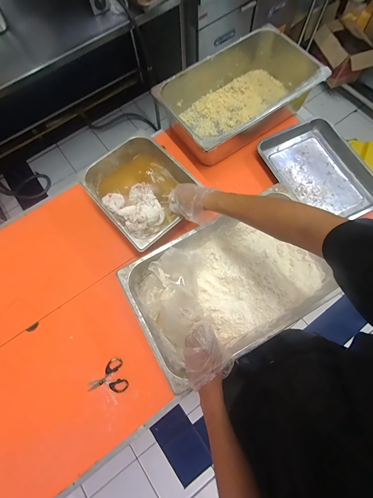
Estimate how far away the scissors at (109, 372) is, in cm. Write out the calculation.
Opposite edges: (88, 384), (128, 383)
Actual size across the line of sight ≈ 11.5 cm
Size in pixels = √((128 − 88)² + (384 − 383)²) = 40 px
Focal length ≈ 240 px
Distance = focal length × actual size ÷ size in pixels = 240 × 11.5 ÷ 40 = 69.0 cm
